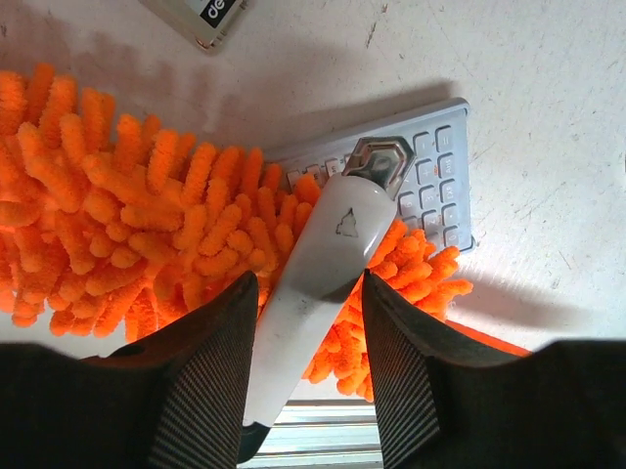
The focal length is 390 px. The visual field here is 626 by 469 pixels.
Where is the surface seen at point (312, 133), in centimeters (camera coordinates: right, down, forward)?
(0.0, -4.6, 17.5)

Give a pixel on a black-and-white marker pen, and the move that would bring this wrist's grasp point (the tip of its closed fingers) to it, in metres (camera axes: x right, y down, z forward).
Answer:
(323, 264), offset (0.005, -0.007, -0.008)

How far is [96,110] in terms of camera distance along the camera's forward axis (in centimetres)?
12.6

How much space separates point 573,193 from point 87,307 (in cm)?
25.0

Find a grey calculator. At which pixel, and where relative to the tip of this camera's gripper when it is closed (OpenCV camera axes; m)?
(429, 187), offset (0.057, -0.040, 0.031)

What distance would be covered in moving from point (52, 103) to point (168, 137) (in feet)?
0.123

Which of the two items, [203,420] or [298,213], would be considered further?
[298,213]

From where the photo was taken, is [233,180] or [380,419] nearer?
[380,419]

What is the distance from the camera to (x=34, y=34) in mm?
139

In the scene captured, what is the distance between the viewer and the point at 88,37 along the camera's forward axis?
0.469 ft

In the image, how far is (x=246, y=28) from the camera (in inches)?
5.99

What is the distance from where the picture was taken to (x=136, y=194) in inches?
5.02

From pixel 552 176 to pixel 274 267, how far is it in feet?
0.550

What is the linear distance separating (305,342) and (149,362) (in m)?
0.095

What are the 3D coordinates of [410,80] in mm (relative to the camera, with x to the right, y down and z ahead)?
(44, -70, 174)

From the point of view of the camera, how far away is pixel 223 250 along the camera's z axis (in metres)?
0.141

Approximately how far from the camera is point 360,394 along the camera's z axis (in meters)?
0.189

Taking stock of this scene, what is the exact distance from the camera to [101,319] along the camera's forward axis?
0.465 ft
